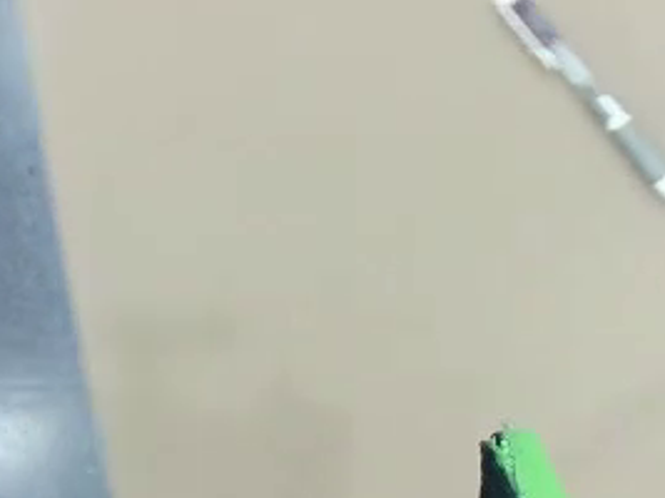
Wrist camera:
| front-most of the spot at pixel (26, 349), the spot at pixel (519, 41) | the spot at pixel (519, 41) |
| distance between the spot at pixel (310, 245) and the spot at pixel (427, 145) | 3.1 in |
| the spot at pixel (663, 38) distance from the spot at pixel (26, 349) | 46.7 in |
| real distance the spot at pixel (494, 327) to the spot at pixel (539, 1) | 6.7 in |
| camera depth of the spot at pixel (310, 245) | 18.1 in |
| depth of the spot at pixel (539, 1) | 18.0 in |
| the spot at pixel (427, 145) depth estimate | 18.0 in |
